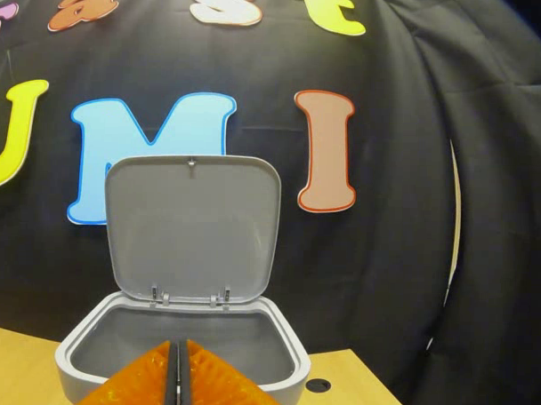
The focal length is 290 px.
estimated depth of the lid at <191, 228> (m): 0.314
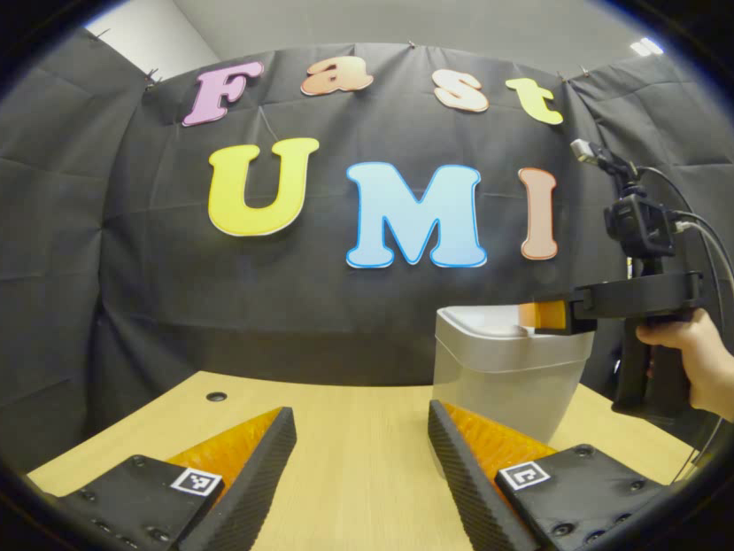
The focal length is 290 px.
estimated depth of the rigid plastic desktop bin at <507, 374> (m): 0.310
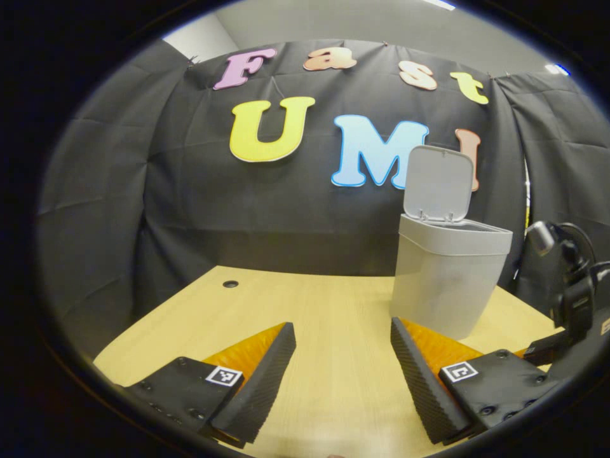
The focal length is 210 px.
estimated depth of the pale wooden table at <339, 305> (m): 0.558
